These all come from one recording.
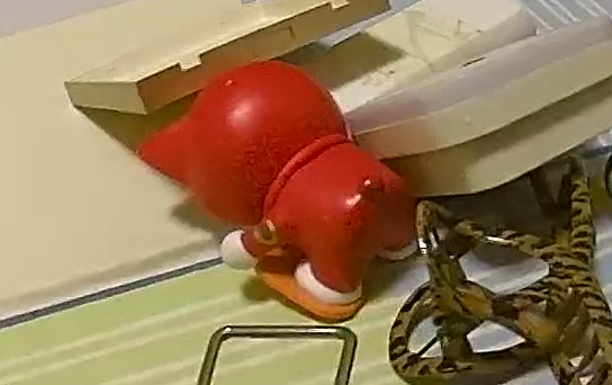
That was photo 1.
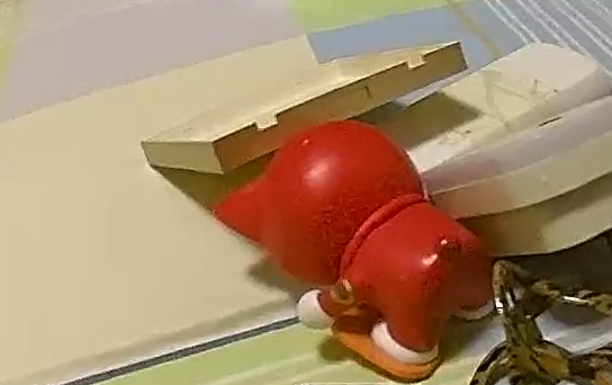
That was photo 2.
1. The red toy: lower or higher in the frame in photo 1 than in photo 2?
Higher
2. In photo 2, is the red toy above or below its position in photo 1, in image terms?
Below
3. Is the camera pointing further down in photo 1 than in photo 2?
Yes
